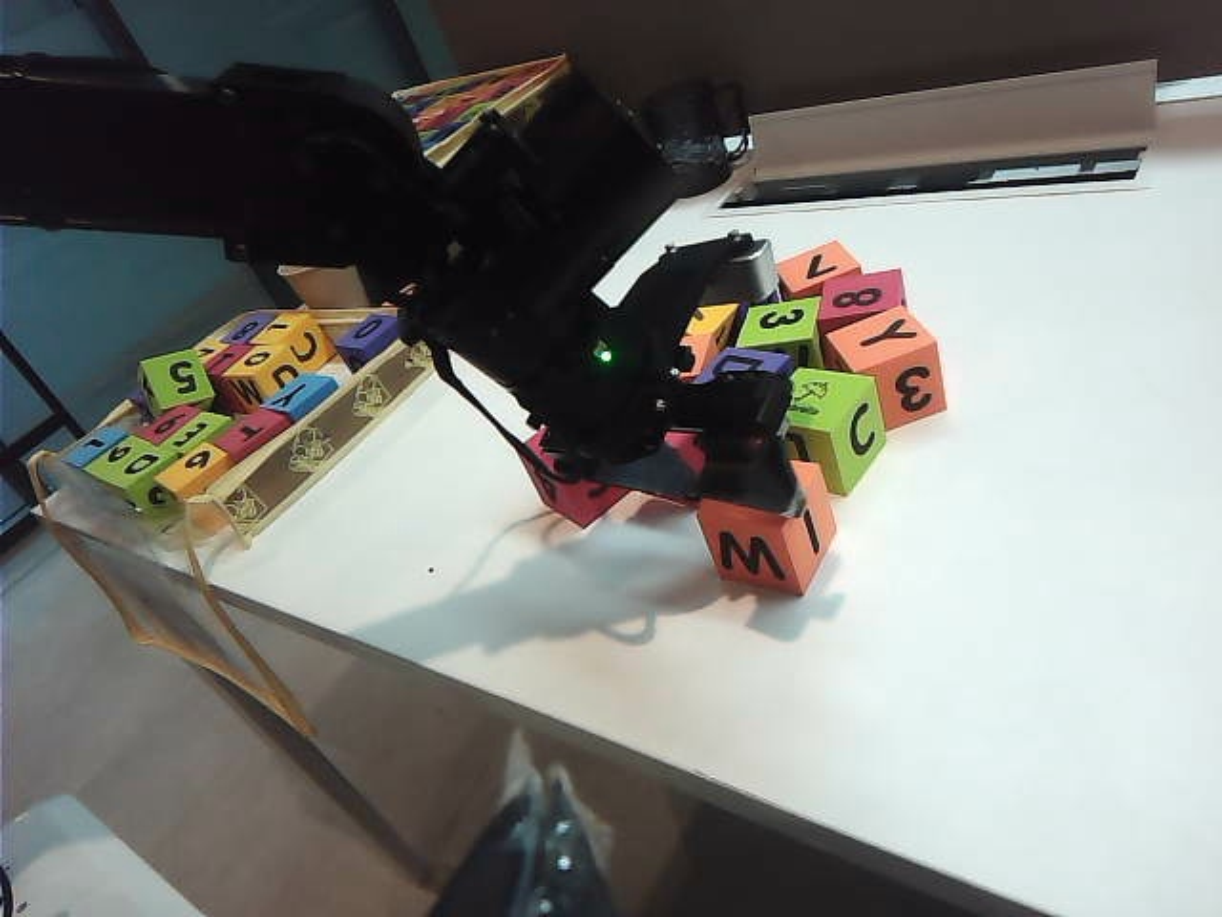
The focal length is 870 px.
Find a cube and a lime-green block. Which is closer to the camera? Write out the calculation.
Cube: at (888, 344), depth ≈ 51.5 cm
Lime-green block: at (774, 325), depth ≈ 57.5 cm
Comparison: 51.5 < 57.5
Closer to the camera: cube
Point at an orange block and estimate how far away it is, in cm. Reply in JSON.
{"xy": [804, 272], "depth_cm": 61.6}
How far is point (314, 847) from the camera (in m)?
1.37
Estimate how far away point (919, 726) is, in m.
0.38
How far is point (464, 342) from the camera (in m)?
0.34
